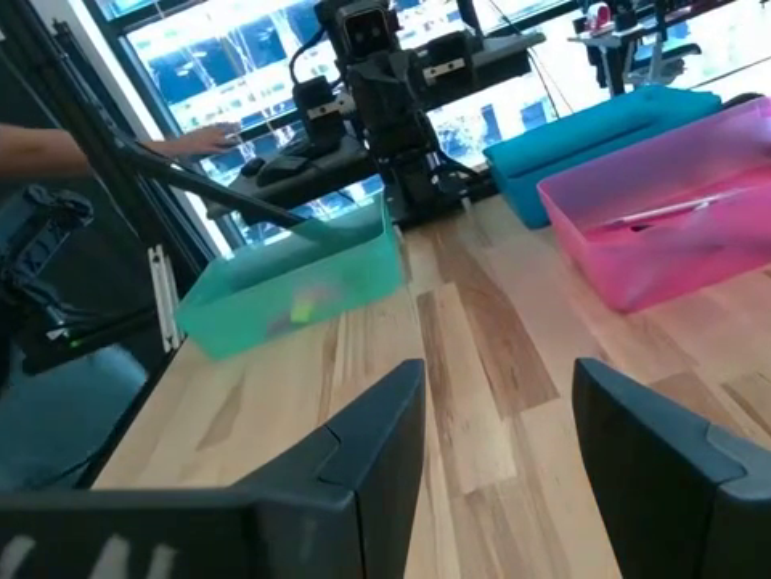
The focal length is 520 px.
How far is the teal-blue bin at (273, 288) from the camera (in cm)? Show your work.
Actual span ≈ 24.9 cm
Opposite edges: (179, 323), (395, 240)
Span in pixels = √((395 - 179)² + (323 - 240)²) = 231 px
Distance from the camera = focal length × actual span / span in pixels = 520 × 24.9 / 231 = 56.1 cm
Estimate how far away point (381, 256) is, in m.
0.563
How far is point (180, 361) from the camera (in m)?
0.619
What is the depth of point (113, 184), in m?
0.664
